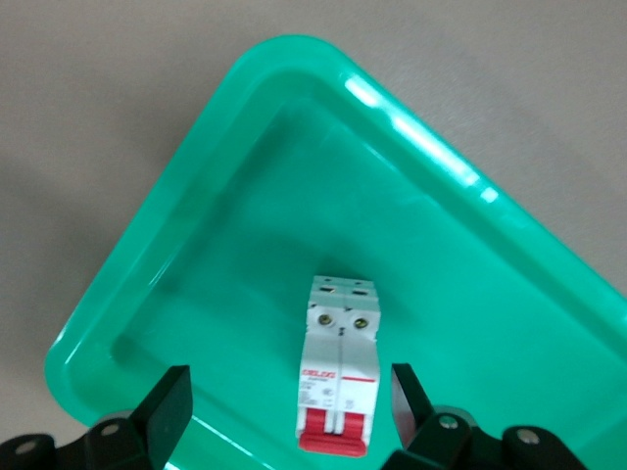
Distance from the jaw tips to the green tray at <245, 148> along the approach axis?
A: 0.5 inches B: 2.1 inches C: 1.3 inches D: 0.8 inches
B
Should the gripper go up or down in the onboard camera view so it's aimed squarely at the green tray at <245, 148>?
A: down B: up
B
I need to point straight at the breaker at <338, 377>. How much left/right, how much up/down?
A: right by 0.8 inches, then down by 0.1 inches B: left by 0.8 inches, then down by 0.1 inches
A
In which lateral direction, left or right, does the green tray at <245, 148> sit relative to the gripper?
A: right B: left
B
